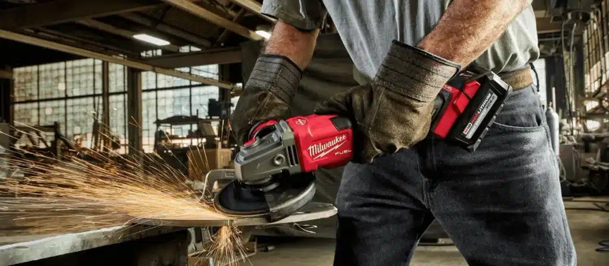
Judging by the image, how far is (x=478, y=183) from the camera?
40.4 inches

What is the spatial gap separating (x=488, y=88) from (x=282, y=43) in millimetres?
530

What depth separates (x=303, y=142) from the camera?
97 centimetres

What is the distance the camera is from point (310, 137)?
3.16 ft

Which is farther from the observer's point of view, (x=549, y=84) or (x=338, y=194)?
(x=549, y=84)

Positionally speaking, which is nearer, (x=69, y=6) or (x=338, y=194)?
(x=338, y=194)

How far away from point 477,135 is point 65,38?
8.19m

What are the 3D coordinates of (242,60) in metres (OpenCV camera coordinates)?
(-0.52, -0.62, 4.10)

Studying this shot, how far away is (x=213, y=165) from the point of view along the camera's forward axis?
205 inches

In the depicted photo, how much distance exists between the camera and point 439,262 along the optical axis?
12.2ft

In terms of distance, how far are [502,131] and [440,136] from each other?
0.13 meters

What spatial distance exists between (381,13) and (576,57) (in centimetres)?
1404

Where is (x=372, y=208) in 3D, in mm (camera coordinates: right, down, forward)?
(165, 185, 1177)

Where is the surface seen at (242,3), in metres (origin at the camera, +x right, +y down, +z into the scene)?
(-0.66, -1.38, 5.10)

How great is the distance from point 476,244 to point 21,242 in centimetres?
92

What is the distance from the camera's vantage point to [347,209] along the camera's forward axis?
1233mm

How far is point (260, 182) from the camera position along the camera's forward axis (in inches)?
39.8

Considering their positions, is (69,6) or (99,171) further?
(69,6)

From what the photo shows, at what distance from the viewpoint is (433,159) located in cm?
106

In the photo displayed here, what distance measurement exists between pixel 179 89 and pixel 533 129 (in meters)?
14.7

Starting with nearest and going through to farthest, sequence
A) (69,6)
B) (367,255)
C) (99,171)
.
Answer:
(367,255) < (99,171) < (69,6)

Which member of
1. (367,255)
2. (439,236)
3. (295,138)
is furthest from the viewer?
(439,236)

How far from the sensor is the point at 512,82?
106 centimetres
